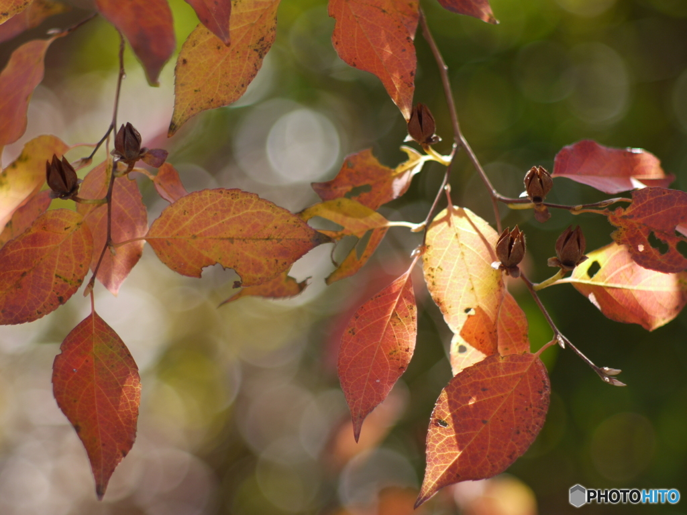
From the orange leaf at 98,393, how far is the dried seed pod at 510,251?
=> about 14.8 cm
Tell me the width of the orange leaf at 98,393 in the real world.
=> about 2.9 cm
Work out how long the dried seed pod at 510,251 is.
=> about 1.7 cm
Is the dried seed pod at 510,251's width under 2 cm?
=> yes
